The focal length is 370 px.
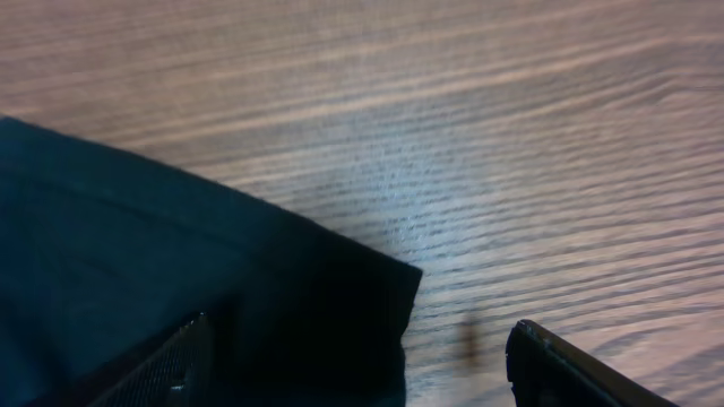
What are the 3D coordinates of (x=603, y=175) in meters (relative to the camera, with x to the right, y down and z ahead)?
(0.088, -0.011, 0.135)

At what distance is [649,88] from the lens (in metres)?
0.141

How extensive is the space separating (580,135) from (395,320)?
0.319 feet

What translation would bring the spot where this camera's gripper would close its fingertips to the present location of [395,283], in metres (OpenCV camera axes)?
(0.012, -0.007, 0.032)

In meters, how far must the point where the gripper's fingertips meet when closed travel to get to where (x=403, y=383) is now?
0.040

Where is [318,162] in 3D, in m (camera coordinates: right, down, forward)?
(-0.017, -0.015, 0.134)

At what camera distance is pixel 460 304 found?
126mm

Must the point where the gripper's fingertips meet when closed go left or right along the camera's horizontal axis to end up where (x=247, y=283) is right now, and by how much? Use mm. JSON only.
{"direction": "left", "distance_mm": 39}

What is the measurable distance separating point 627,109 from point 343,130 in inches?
4.29

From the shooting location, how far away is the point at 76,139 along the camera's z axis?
0.134 meters

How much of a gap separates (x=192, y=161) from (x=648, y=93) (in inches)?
6.88

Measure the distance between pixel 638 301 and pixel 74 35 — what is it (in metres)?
0.232

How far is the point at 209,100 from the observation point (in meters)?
0.138

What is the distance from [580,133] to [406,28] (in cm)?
7.8

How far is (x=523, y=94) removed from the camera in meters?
0.140

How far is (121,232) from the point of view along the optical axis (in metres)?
0.129

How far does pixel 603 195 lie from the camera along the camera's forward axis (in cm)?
13.3

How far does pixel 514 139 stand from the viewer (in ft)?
0.448

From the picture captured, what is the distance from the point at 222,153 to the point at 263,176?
0.018 m

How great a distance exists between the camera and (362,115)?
0.137 metres

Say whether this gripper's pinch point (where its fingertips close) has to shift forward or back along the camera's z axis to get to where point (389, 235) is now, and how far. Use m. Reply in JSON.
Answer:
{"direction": "forward", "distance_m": 0.035}

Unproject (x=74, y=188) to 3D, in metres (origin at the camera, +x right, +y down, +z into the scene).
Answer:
(-0.104, -0.006, 0.131)
